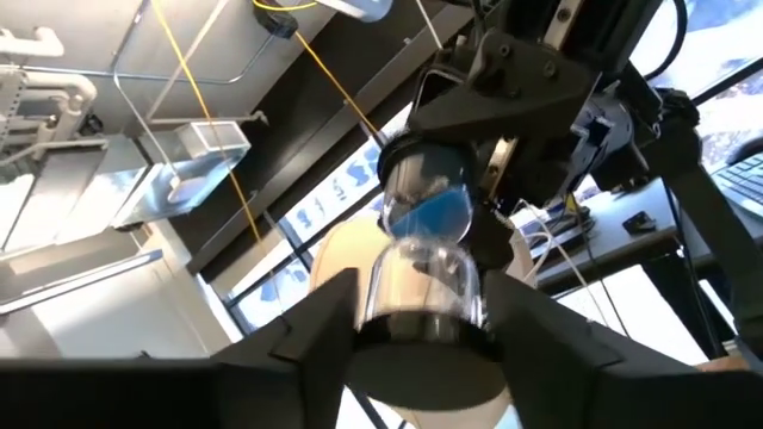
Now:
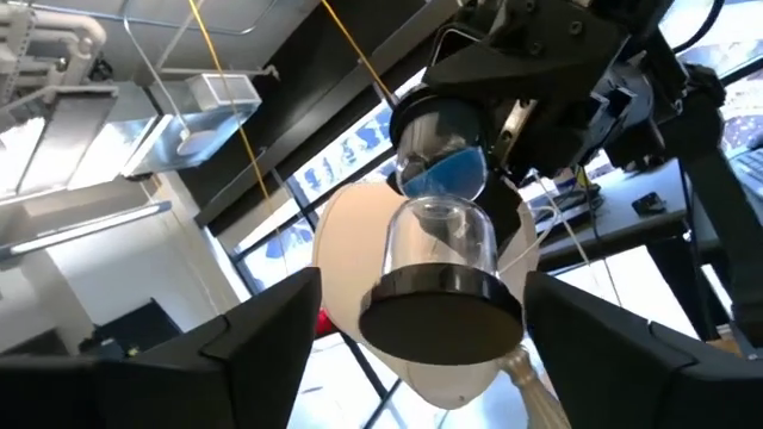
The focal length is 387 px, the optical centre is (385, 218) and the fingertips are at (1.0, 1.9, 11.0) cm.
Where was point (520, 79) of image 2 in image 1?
[500, 120]
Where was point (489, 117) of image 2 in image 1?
[472, 157]
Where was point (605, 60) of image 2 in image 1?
[579, 99]
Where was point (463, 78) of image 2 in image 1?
[444, 123]
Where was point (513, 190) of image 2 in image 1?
[503, 222]
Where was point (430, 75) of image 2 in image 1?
[414, 120]
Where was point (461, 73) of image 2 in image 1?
[443, 118]
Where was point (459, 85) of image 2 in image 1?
[441, 129]
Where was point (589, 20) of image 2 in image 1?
[561, 63]
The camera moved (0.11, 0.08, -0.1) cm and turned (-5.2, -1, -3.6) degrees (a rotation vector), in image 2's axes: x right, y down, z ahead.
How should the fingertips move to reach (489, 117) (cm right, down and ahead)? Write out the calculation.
Match in image 1: (472, 157)
Lens distortion: small
Corrected for the turn = (472, 157) rotated by (5.2, 1, 3.6) degrees = (486, 126)
Disparity in y = 126 - 117 = 9 px, too small to triangulate
Estimated depth ≈ 16.2 cm
Right of the camera = (x - centre x) × depth / focal length = (489 - 385) × 16.2 / 387 = 4.4 cm
Down from the camera = (y - centre y) × depth / focal length = (117 - 218) × 16.2 / 387 = -4.2 cm
From the fingertips = (right, down, depth) - fingertips = (4.4, -4.2, 16.2) - (1.0, 1.9, 11.0) = (3.4, -6.1, 5.2) cm
Between the fingers? no
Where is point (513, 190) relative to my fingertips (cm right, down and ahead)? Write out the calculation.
Match in image 1: (503, 222)
Lens distortion: small
Corrected for the turn = (503, 222) rotated by (5.2, 1, 3.6) degrees = (511, 194)
Disparity in y = 194 - 190 = 4 px, too small to triangulate
Estimated depth ≈ 21.7 cm
Right of the camera = (x - centre x) × depth / focal length = (513 - 385) × 21.7 / 387 = 7.2 cm
Down from the camera = (y - centre y) × depth / focal length = (190 - 218) × 21.7 / 387 = -1.6 cm
From the fingertips = (right, down, depth) - fingertips = (7.2, -1.6, 21.7) - (1.0, 1.9, 11.0) = (6.2, -3.5, 10.7) cm
Between the fingers? no
